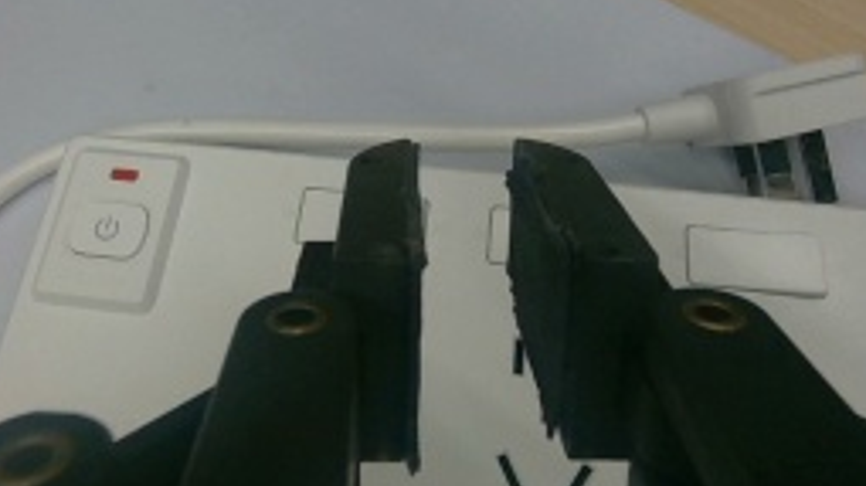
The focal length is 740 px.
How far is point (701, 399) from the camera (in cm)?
6.2
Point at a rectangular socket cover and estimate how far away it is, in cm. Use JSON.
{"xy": [748, 259], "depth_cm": 16.1}
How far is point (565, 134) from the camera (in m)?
0.184
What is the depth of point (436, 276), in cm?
16.3
